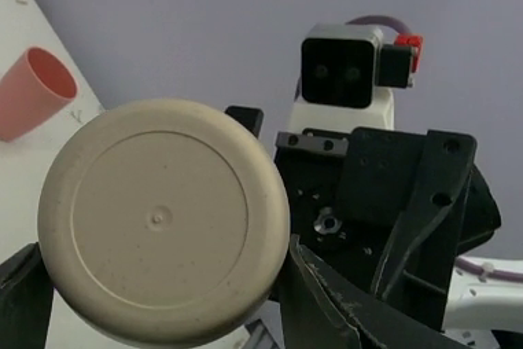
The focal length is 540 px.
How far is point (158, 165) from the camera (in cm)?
12.4
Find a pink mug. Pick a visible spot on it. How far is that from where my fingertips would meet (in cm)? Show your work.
Where the fingertips would meet: at (162, 279), depth ≈ 14.8 cm
Pink mug: at (33, 91), depth ≈ 60.1 cm
Forward = object depth - fingertip depth = 60.1 - 14.8 = 45.3 cm
Right of the fingertips ≈ -17.0 cm
Down from the fingertips ≈ -13.6 cm
Distance = sqrt(forward^2 + right^2 + down^2) = sqrt(45.3^2 + (-17.0)^2 + (-13.6)^2) = 50.3 cm
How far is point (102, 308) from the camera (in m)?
0.12
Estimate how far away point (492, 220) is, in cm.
32.8
